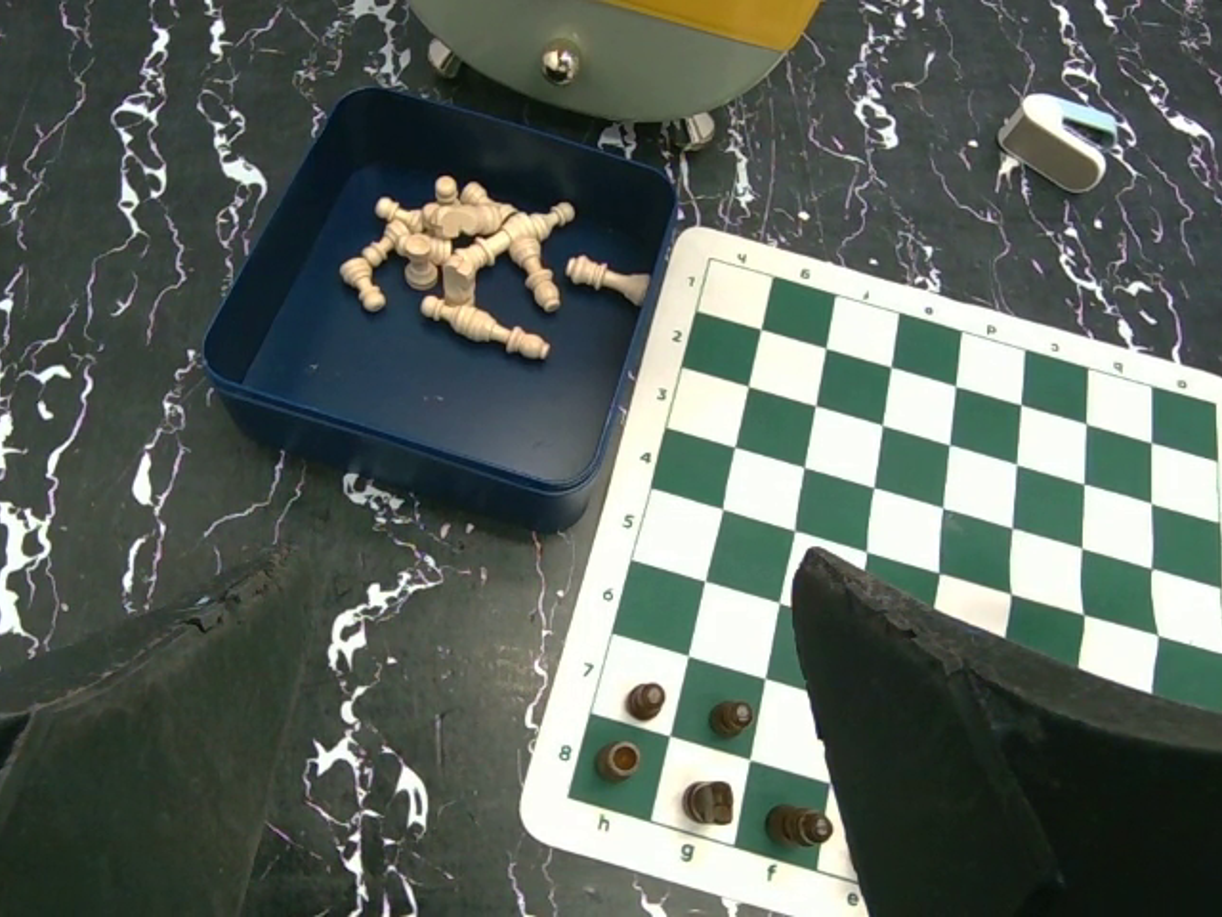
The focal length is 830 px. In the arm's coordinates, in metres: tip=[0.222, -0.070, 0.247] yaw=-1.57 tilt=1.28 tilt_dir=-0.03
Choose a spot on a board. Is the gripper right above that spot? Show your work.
Board: at (873, 421)
Going straight down, the gripper lands at: (507, 714)
Offset right in the picture ≈ 0.188 m
Offset up in the picture ≈ 0.150 m
Picture right, in the arm's axes = (cos(yaw), sin(yaw)) = (cos(-1.57), sin(-1.57)) = (0.001, -1.000)
Picture up, in the arm's axes = (-sin(yaw), cos(yaw)) = (1.000, 0.001)
Move = offset right × picture right + offset up × picture up = 0.188 × (0.001, -1.000) + 0.150 × (1.000, 0.001) = (0.150, -0.188) m
New position = tip + move = (0.222, -0.070) + (0.150, -0.188) = (0.372, -0.258) m
Distance to move = √(0.150² + (-0.188)²) = 0.241 m
Lined up (within 0.02 m)? 0.241 ≥ 0.02, so no
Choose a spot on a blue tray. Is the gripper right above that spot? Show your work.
Blue tray: at (474, 425)
Going straight down, the gripper lands at: (507, 714)
Offset right in the picture ≈ -0.020 m
Offset up in the picture ≈ 0.139 m
Picture right, in the arm's axes = (cos(yaw), sin(yaw)) = (cos(-1.57), sin(-1.57)) = (0.001, -1.000)
Picture up, in the arm's axes = (-sin(yaw), cos(yaw)) = (1.000, 0.001)
Move = offset right × picture right + offset up × picture up = -0.020 × (0.001, -1.000) + 0.139 × (1.000, 0.001) = (0.139, 0.020) m
New position = tip + move = (0.222, -0.070) + (0.139, 0.020) = (0.361, -0.050) m
Distance to move = √(0.139² + 0.020²) = 0.140 m
Lined up (within 0.02 m)? 0.140 ≥ 0.02, so no
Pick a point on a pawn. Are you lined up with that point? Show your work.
Pawn: at (526, 249)
Going straight down, the gripper lands at: (507, 714)
Offset right in the picture ≈ 0.003 m
Offset up in the picture ≈ 0.237 m
Picture right, in the arm's axes = (cos(yaw), sin(yaw)) = (cos(-1.57), sin(-1.57)) = (0.001, -1.000)
Picture up, in the arm's axes = (-sin(yaw), cos(yaw)) = (1.000, 0.001)
Move = offset right × picture right + offset up × picture up = 0.003 × (0.001, -1.000) + 0.237 × (1.000, 0.001) = (0.237, -0.003) m
New position = tip + move = (0.222, -0.070) + (0.237, -0.003) = (0.459, -0.073) m
Distance to move = √(0.237² + (-0.003)²) = 0.237 m
Lined up (within 0.02 m)? 0.237 ≥ 0.02, so no
